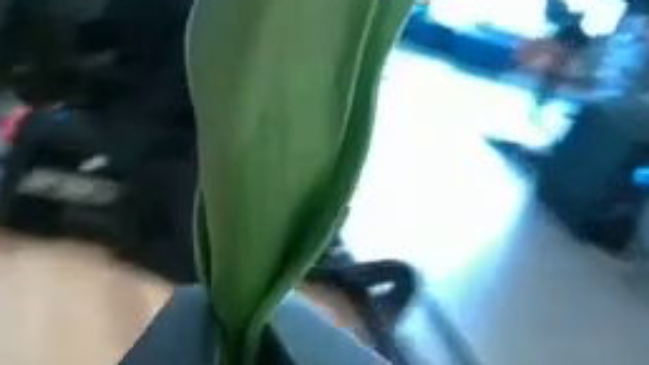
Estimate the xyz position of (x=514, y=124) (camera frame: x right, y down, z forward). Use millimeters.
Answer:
(961, -303, 4527)

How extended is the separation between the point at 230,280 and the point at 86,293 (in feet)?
1.610

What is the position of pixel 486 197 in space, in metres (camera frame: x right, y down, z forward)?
(0.660, 0.063, 3.631)

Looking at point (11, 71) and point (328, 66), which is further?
point (11, 71)

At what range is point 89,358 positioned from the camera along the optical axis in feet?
1.650

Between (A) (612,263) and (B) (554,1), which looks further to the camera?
(B) (554,1)

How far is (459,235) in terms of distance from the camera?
3174mm

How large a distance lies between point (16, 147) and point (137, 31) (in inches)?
4.36

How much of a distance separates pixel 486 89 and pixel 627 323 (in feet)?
7.185

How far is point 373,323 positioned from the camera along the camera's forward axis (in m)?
0.673

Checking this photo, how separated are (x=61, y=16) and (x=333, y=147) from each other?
1.290 ft

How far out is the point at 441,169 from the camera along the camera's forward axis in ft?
12.290

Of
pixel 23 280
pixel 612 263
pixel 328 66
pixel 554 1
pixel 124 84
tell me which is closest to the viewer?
pixel 328 66

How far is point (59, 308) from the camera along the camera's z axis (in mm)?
533

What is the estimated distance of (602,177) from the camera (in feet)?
11.660

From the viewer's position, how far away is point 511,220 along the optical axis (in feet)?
11.505

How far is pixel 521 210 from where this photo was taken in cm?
367.5
